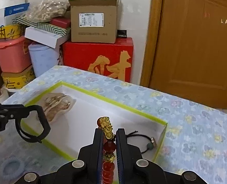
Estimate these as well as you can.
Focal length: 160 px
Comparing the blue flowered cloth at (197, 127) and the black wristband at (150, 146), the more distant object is the blue flowered cloth.
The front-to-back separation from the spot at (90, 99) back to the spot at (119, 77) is 563 mm.
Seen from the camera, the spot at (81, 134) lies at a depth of 290 mm.
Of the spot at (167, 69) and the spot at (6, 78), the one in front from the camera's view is the spot at (6, 78).
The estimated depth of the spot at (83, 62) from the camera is 866 mm.
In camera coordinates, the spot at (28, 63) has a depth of 845 mm.
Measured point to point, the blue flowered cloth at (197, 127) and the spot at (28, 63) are 931 mm apart.
